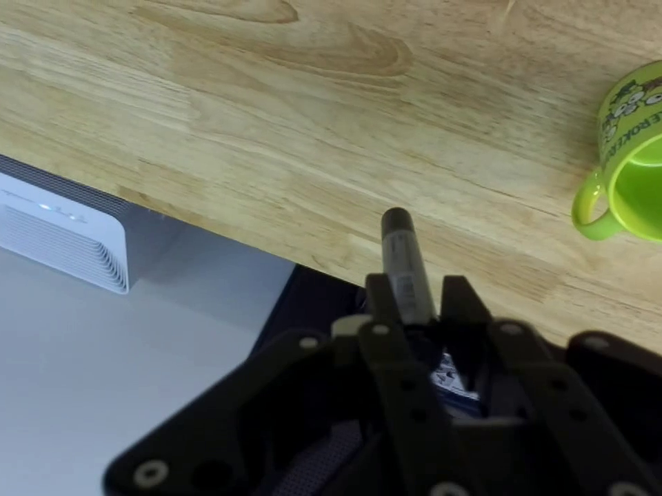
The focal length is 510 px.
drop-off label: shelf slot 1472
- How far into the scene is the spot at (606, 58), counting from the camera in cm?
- 35.5 centimetres
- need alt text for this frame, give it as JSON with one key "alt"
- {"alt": "Wrist camera view of a black gripper holding a marker-like object at the edge of a wooden table, with a green mug to the right"}
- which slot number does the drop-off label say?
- slot 1472
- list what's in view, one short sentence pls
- A wooden tabletop, a green mug, a black gripper, a grey marker-like object with a dark end, and a white vented appliance are in view.
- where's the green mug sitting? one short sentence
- The green mug is on the wooden table, near the right edge of the view.
